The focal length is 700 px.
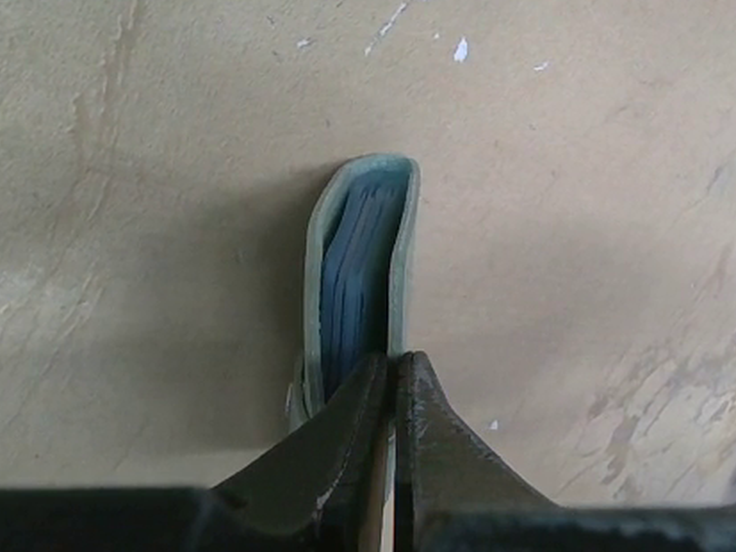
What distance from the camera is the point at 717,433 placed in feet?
1.558

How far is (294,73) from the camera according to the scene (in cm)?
17.5

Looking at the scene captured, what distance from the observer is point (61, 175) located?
15.5 cm

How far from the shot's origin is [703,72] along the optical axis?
281mm

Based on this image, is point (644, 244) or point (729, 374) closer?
point (644, 244)

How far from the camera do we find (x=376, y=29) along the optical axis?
18.3 cm

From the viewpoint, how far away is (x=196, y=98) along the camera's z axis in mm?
164

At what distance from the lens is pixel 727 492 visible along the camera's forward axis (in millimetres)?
550

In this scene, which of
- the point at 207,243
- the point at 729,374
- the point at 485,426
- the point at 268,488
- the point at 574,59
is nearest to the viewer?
the point at 268,488

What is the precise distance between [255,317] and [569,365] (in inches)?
6.76

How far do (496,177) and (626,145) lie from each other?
0.072 metres

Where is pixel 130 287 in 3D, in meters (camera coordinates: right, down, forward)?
(-0.057, 0.003, 0.175)

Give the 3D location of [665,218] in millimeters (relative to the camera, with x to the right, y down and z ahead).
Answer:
(139, -27, 312)

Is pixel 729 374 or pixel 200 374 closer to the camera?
pixel 200 374

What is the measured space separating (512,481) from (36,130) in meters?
0.122

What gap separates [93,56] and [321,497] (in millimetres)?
114

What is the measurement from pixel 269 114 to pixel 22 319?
74mm

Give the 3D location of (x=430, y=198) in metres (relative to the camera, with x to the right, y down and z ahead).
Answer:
(0.020, -0.025, 0.220)

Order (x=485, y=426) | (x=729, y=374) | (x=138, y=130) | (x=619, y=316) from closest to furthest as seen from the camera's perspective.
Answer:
(x=138, y=130) → (x=485, y=426) → (x=619, y=316) → (x=729, y=374)

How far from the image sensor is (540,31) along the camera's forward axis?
21.7cm

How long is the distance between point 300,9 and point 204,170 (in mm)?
46

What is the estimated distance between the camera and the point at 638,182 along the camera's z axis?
0.286 metres

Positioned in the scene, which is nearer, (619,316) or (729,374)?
(619,316)
